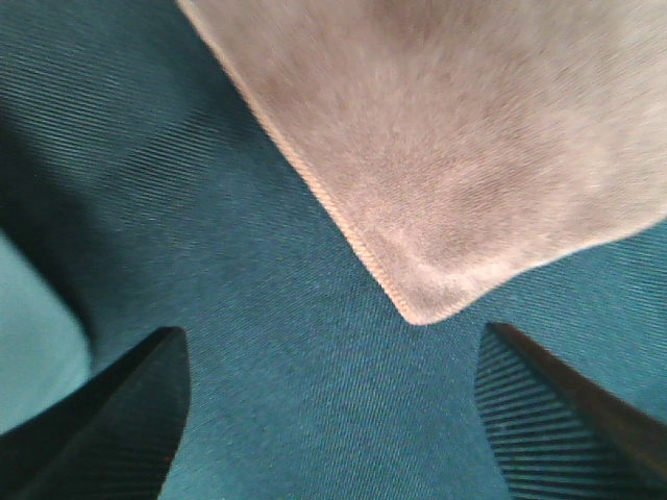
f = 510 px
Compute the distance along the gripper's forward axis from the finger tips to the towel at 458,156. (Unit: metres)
0.100

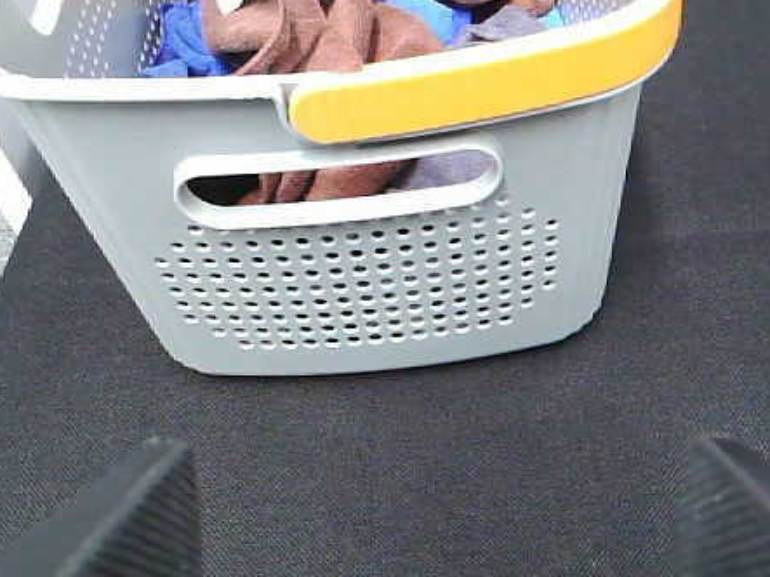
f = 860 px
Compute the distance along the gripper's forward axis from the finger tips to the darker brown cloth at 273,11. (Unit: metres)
0.346

